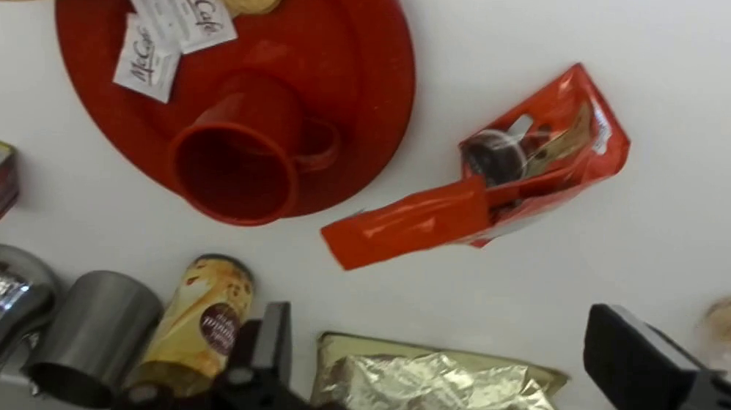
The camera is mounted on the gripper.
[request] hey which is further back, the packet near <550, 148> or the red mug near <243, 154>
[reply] red mug
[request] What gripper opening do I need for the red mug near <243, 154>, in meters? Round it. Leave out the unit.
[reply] 0.11
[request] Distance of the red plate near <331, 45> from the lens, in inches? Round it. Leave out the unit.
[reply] 15
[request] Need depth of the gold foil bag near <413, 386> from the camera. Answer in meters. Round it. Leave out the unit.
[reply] 0.59
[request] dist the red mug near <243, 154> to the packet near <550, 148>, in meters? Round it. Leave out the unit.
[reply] 0.24
